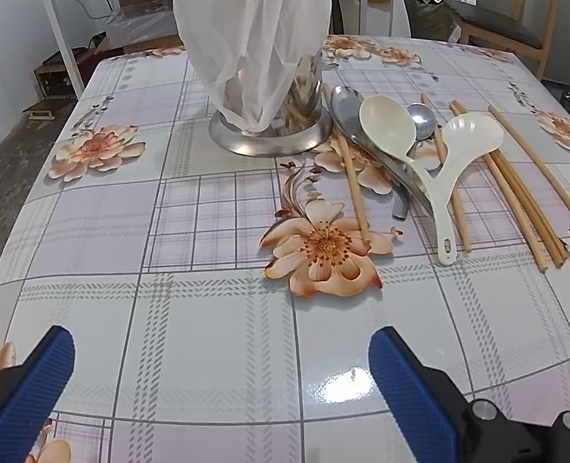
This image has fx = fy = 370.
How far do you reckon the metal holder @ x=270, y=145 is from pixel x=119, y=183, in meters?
Close to 0.14 meters.
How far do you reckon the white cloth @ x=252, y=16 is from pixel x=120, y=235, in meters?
Close to 0.19 meters.
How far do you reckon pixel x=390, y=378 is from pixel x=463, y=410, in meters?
Close to 0.03 meters.
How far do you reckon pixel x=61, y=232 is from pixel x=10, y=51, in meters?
Close to 1.70 meters.
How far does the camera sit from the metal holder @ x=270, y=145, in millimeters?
Somewhere near 310 millimeters.
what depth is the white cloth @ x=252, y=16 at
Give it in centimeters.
22 centimeters, roughly.
